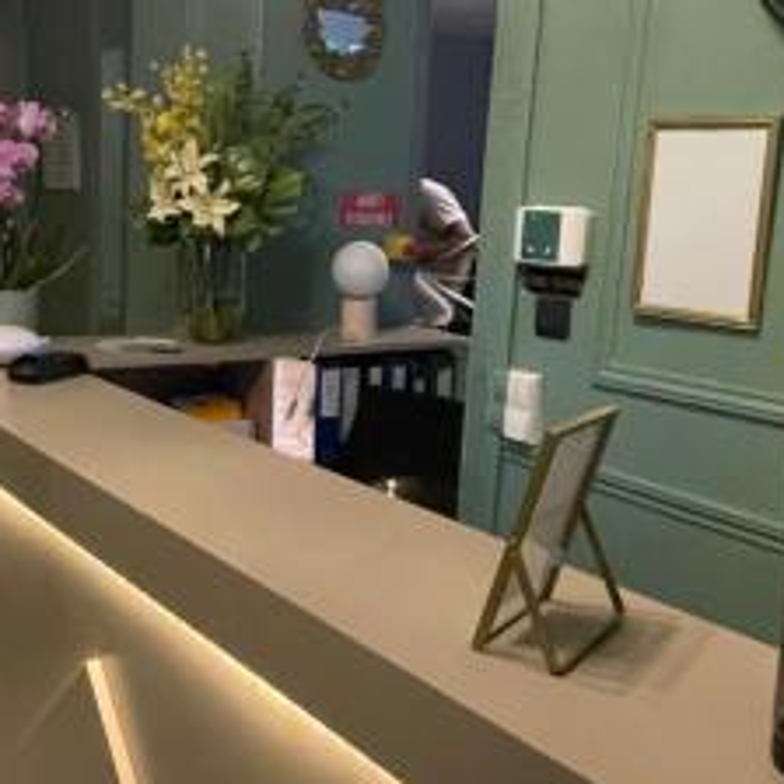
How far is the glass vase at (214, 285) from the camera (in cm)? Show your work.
Opposite edges: (214, 238), (214, 345)
Actual size ≈ 26.3 cm
Size in pixels = 345 − 238 = 107 px
Focal length ≈ 1060 px
Depth = focal length × actual size / size in pixels = 1060 × 26.3 / 107 = 260.5 cm
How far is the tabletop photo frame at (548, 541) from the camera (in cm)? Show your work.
Opposite edges: (616, 410), (535, 656)
Actual size ≈ 23.3 cm
Size in pixels = √((616 − 535)² + (656 − 410)²) = 259 px
Depth = focal length × actual size / size in pixels = 1060 × 23.3 / 259 = 95.4 cm
